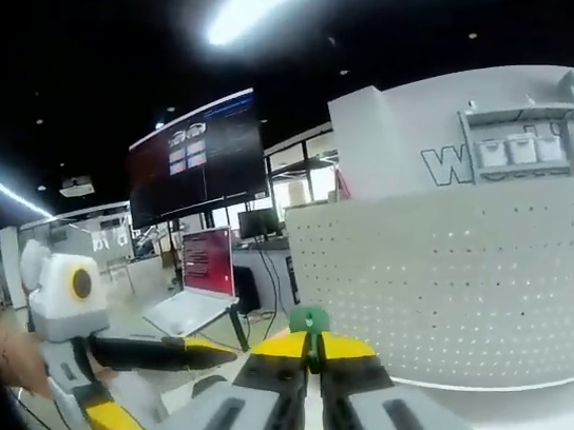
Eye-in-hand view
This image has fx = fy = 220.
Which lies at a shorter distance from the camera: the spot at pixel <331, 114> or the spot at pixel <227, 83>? spot at pixel <227, 83>
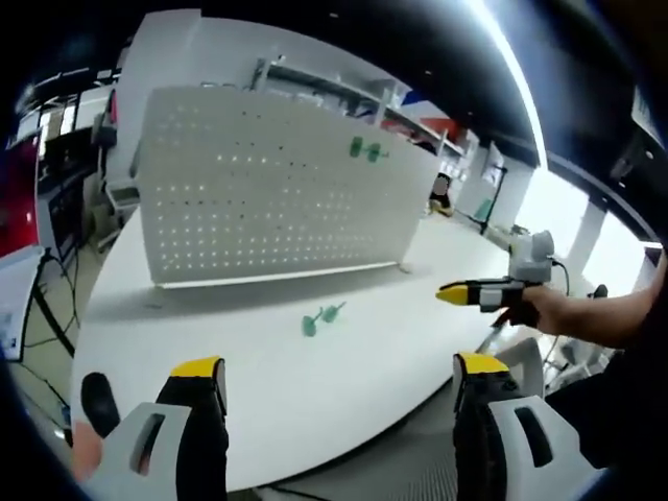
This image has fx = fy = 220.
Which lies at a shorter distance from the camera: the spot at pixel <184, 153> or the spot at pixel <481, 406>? spot at pixel <481, 406>
